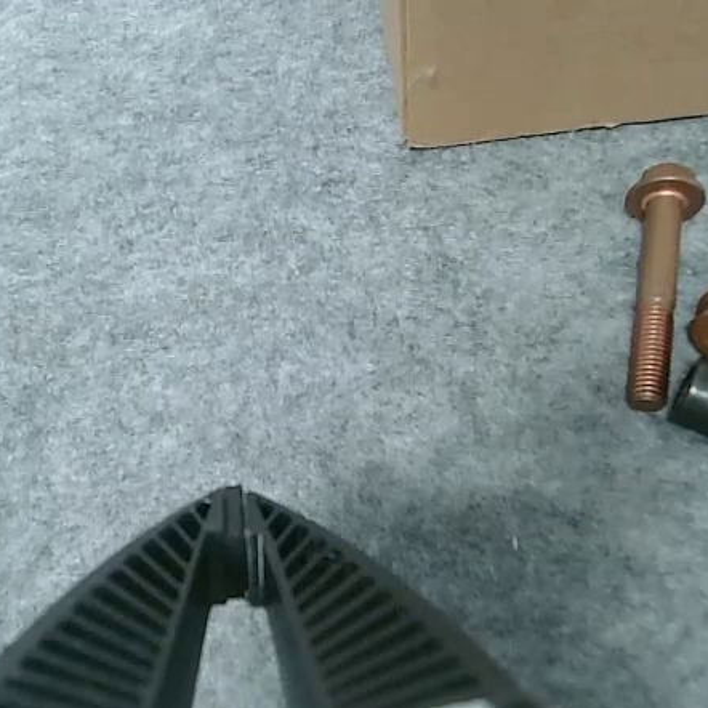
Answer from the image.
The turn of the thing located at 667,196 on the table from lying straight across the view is 71 deg.
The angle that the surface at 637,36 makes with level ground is 89 deg.
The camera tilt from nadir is 33 deg.
